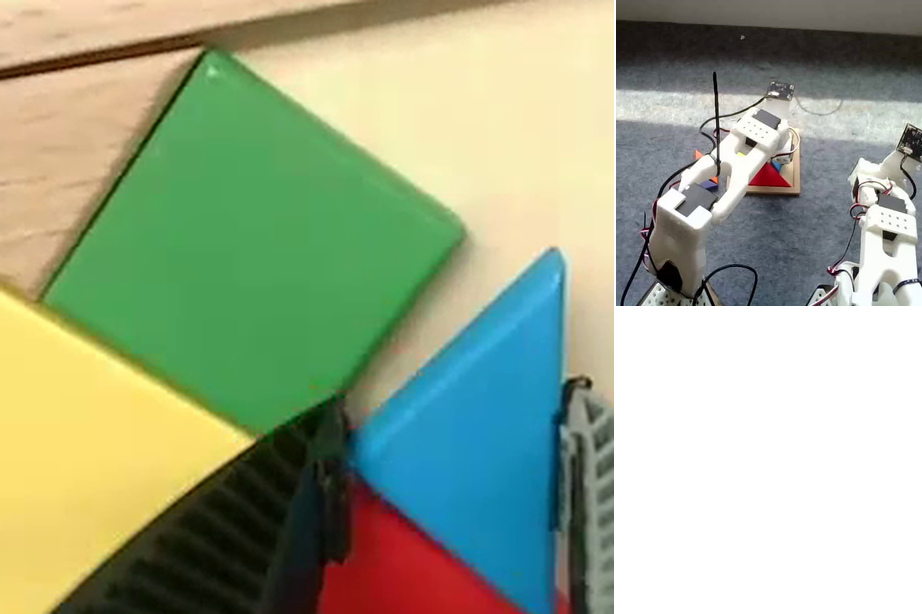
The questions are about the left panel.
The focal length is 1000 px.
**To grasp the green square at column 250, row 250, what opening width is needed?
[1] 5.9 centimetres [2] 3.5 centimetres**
[2] 3.5 centimetres

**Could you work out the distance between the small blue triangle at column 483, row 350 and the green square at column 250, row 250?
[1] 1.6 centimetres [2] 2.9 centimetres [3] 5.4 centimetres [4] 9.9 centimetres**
[2] 2.9 centimetres

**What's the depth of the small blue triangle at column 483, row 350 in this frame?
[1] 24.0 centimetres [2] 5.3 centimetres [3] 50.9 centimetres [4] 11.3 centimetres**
[4] 11.3 centimetres

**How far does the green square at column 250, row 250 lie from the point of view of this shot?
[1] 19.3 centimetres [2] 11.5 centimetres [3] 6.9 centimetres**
[2] 11.5 centimetres

